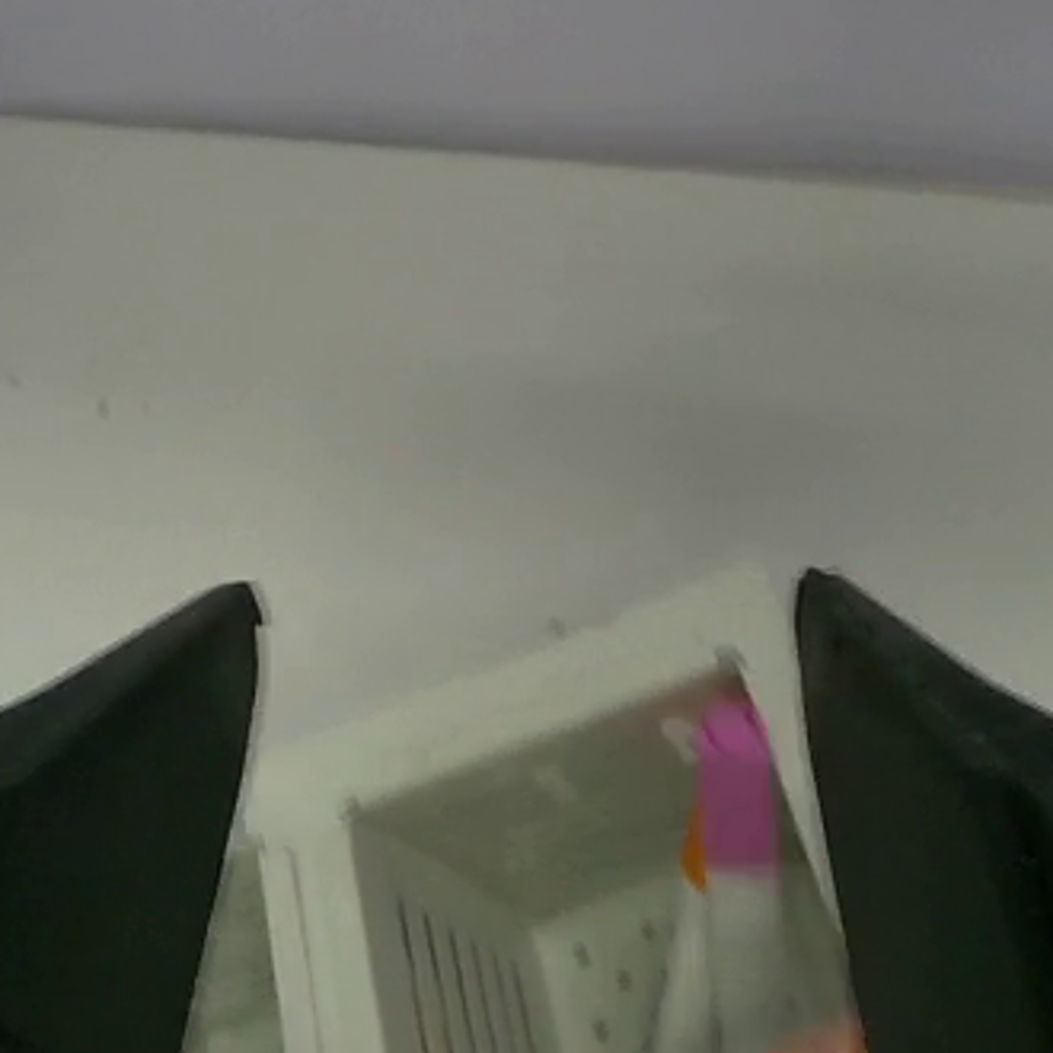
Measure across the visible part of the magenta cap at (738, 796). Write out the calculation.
Real size ≈ 2.8 cm
Endpoints: (733, 704), (742, 869)
Apparent size = √((742 − 733)² + (869 − 704)²) = 165 px
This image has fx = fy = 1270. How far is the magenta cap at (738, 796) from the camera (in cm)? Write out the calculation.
Distance from the camera = focal length × real size / apparent size = 1270 × 2.8 / 165 = 21.6 cm
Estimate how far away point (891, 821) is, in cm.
10.6
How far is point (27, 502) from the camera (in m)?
0.465
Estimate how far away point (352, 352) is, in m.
0.457
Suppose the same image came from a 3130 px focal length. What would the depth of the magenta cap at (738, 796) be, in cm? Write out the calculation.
Distance from the camera = focal length × real size / apparent size = 3130 × 2.8 / 165 = 53.1 cm
